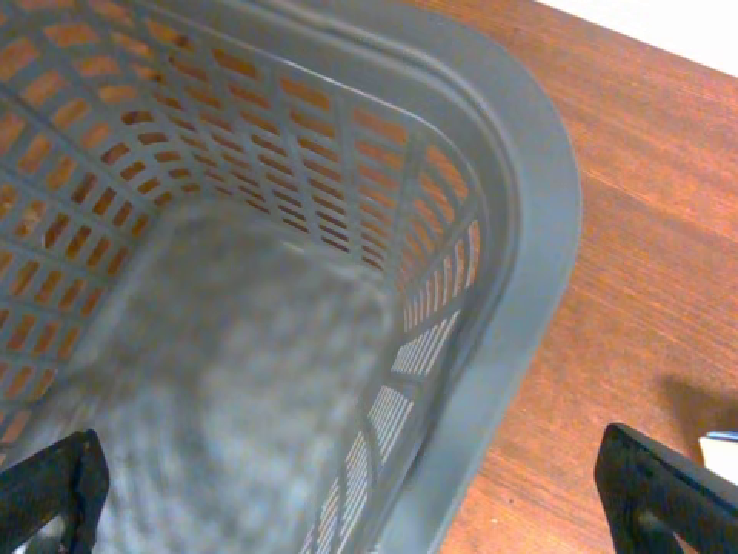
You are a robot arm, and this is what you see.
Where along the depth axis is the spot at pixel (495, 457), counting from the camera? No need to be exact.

40 centimetres

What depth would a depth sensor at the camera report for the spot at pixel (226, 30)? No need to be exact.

19 centimetres

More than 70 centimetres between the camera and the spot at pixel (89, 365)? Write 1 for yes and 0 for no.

0

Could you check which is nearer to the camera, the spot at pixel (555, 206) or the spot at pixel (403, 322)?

the spot at pixel (555, 206)

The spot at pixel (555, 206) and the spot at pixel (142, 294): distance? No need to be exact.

36 centimetres

